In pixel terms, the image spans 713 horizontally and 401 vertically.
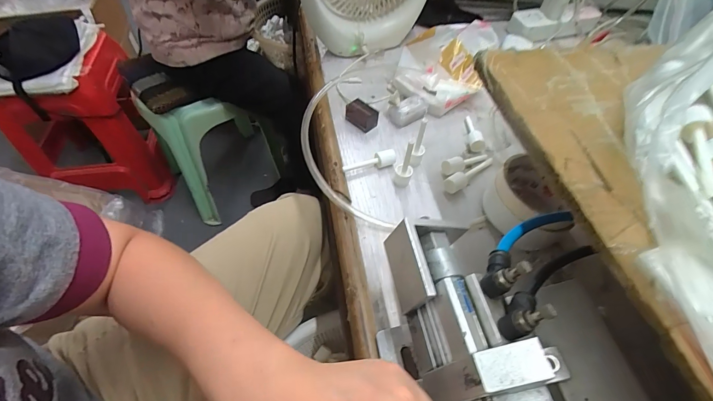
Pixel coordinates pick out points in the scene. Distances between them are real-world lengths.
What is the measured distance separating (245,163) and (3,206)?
3.876 feet

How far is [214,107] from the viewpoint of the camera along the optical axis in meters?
0.883

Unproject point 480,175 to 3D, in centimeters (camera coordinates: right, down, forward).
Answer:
(14.8, -2.9, 40.5)

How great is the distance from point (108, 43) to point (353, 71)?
995 millimetres

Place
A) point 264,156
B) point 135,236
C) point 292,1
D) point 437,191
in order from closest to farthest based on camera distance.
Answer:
1. point 135,236
2. point 437,191
3. point 292,1
4. point 264,156

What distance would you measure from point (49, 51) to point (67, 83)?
9.7 cm

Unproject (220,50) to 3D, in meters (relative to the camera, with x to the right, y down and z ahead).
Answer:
(-0.319, -0.351, 0.795)

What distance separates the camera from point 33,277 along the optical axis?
0.200 m

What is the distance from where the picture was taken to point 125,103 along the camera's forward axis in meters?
1.266

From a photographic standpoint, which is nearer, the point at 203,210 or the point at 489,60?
the point at 489,60

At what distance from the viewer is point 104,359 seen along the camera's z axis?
338mm

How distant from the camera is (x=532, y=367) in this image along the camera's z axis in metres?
0.178

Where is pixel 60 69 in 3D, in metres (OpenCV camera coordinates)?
(-0.762, -0.337, 0.873)

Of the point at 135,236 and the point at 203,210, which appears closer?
the point at 135,236

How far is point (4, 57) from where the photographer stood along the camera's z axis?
844mm

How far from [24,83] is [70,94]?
9.7 cm

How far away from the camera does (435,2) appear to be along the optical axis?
62.3 cm

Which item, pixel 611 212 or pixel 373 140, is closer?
pixel 611 212

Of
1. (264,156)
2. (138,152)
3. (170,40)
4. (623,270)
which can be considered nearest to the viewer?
(623,270)

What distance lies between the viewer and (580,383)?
22.2 cm

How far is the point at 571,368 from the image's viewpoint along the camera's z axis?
0.742 feet

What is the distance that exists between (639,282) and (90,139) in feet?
4.771

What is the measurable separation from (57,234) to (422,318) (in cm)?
24.1
